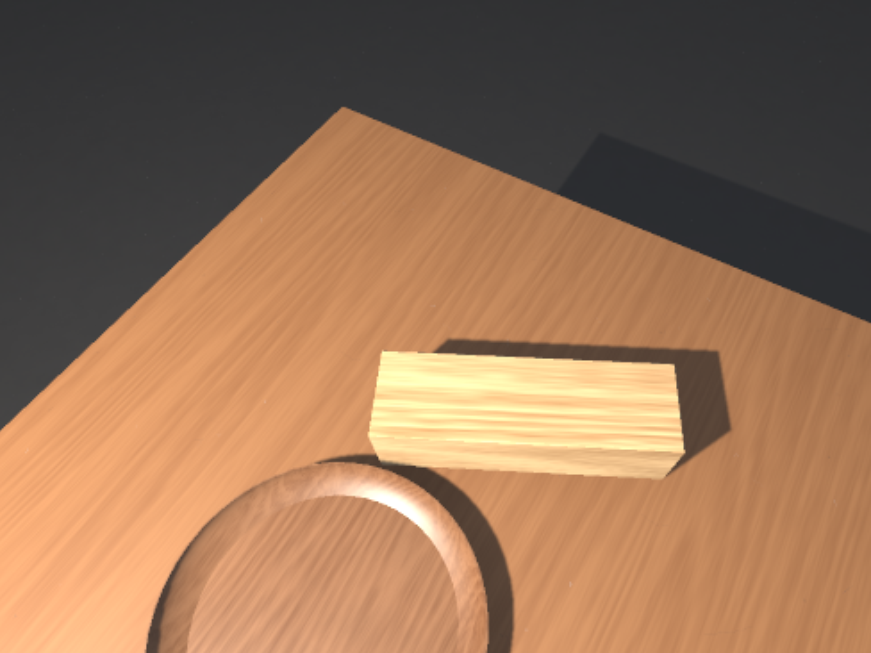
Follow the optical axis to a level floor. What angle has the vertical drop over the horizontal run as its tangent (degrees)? 57 deg
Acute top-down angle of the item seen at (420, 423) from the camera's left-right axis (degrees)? 6 deg
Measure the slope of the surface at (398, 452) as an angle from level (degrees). 90 deg
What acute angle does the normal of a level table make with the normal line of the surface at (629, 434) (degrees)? 0 deg
